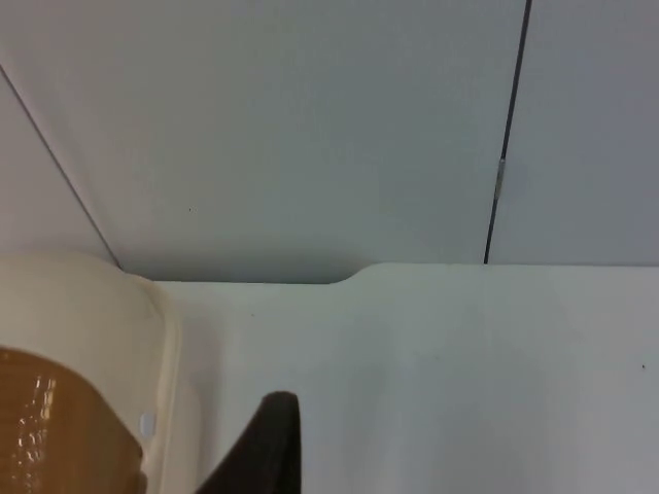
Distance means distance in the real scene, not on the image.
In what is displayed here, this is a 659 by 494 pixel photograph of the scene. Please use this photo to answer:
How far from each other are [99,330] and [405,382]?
0.27m

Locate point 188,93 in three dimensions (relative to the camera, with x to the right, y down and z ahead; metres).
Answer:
(-0.109, -0.134, 0.493)

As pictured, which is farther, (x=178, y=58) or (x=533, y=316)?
(x=533, y=316)

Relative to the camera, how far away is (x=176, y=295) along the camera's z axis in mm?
641

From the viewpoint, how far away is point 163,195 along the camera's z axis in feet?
1.94

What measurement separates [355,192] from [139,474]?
297mm

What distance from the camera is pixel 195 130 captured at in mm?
523

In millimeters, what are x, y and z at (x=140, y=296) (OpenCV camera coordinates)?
(-131, 22, 438)

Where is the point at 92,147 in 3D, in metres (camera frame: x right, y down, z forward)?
(-0.206, -0.103, 0.552)

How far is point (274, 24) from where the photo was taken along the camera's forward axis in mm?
437

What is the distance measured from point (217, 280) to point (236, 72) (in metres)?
0.28

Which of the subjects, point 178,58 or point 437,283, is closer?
point 178,58

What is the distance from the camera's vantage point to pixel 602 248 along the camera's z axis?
59.6 cm

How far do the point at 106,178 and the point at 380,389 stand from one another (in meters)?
0.32

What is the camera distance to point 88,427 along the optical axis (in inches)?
14.07

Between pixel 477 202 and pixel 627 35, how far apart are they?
7.18 inches

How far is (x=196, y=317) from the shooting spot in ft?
2.04

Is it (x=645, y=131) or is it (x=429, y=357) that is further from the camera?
(x=429, y=357)

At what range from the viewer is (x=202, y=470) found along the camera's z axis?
518mm

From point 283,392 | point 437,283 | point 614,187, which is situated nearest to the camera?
point 283,392

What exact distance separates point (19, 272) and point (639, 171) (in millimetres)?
467

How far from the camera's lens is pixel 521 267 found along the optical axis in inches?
24.50

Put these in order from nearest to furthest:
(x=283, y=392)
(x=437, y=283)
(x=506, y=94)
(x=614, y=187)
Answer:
(x=283, y=392), (x=506, y=94), (x=614, y=187), (x=437, y=283)
